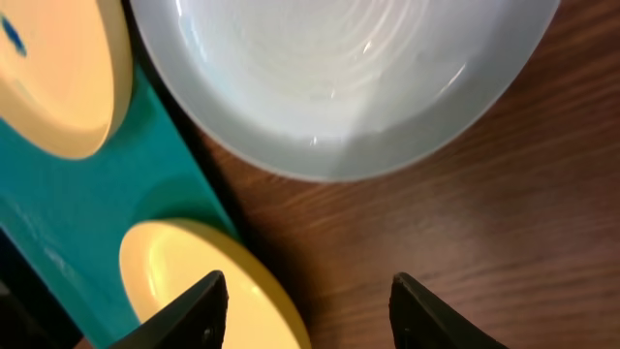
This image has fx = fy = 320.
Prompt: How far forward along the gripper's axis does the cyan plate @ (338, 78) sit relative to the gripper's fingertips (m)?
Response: The forward distance from the fingertips along the gripper's axis to the cyan plate @ (338, 78) is 0.088 meters.

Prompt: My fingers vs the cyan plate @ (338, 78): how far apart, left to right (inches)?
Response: The arm's lateral step to align the jaws with the cyan plate @ (338, 78) is 0.6 inches to the right.

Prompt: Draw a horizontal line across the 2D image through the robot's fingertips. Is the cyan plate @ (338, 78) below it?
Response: No.

